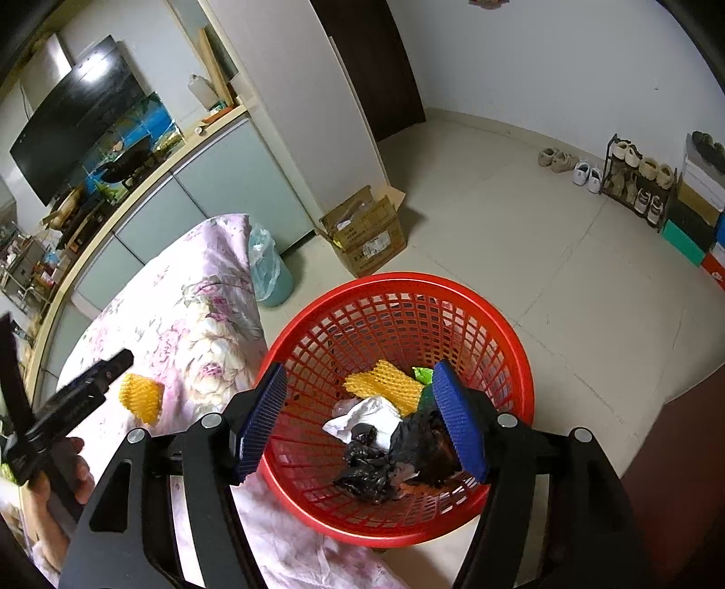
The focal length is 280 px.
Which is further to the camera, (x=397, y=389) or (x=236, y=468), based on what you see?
(x=397, y=389)

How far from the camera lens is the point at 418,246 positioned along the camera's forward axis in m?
1.147

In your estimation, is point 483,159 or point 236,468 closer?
point 236,468

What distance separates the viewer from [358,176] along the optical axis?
3.369 feet

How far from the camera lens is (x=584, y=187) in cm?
100.1

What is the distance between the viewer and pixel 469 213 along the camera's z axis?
3.812ft

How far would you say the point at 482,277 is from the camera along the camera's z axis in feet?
3.145

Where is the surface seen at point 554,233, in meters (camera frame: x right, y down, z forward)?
(0.819, -0.270, 0.942)

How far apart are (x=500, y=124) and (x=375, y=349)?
191.7cm

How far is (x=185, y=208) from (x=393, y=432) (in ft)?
3.761

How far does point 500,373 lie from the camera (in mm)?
182

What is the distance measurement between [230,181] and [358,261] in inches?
25.05

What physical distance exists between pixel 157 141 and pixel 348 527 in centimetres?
174.1

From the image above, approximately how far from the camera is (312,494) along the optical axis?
0.165 metres

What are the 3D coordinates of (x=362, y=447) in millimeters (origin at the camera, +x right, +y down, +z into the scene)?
(2, 128, 213)

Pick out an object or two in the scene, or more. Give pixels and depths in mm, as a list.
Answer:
- orange-and-black wrapper (426,445): 176 mm
- red basket (516,348): 160 mm

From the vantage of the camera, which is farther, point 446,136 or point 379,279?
point 446,136

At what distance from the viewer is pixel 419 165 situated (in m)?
1.513
